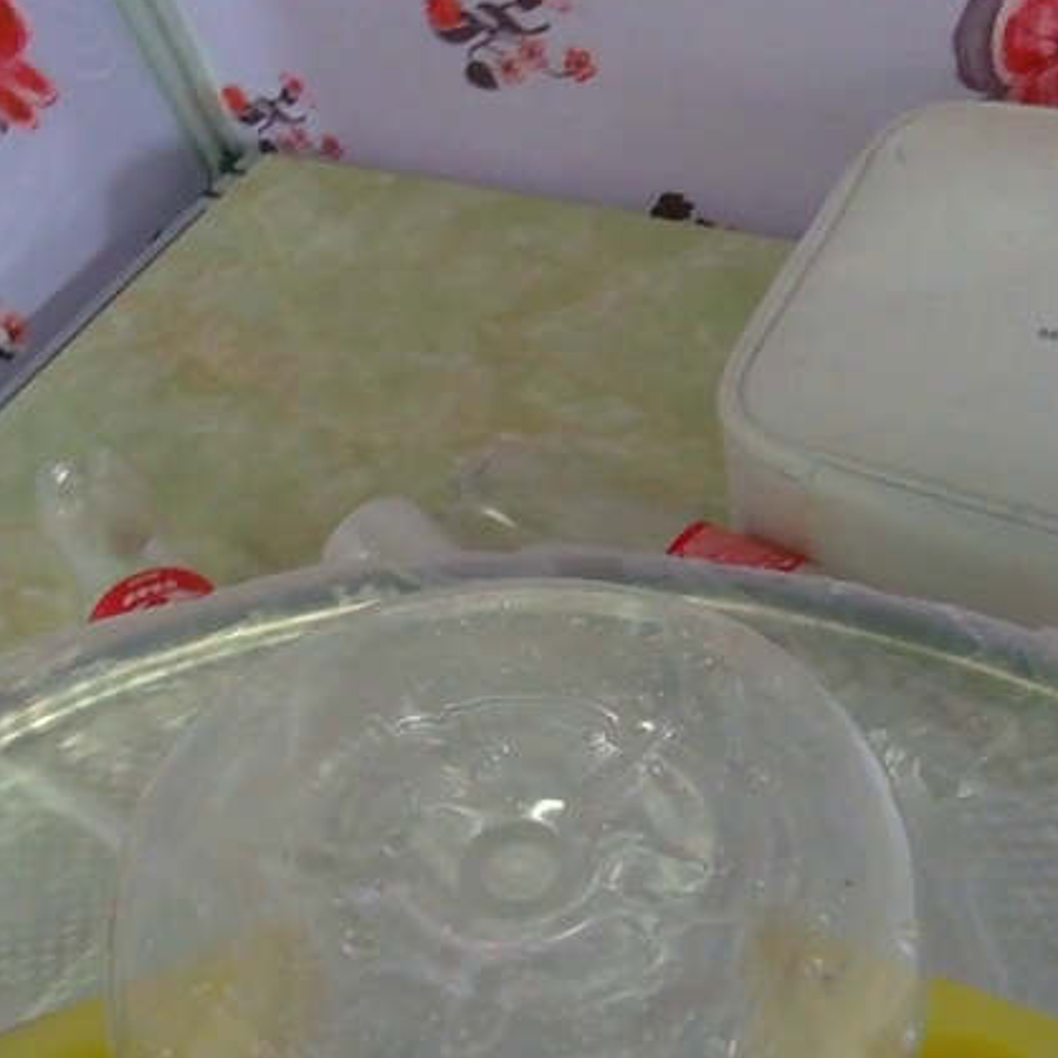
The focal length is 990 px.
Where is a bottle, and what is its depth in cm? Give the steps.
Position in the image: (99, 507)
Opposite edges: (67, 559), (160, 511)
Size in the image = √((160 − 67)² + (559 − 511)²) = 105 px
Actual size ≈ 5.7 cm
Distance from the camera = focal length × actual size / size in the image = 990 × 5.7 / 105 = 53.7 cm
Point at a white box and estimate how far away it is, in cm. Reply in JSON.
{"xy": [1016, 393], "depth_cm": 35.0}
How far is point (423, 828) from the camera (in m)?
0.09
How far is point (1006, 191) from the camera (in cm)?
40.7
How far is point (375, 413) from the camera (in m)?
0.56
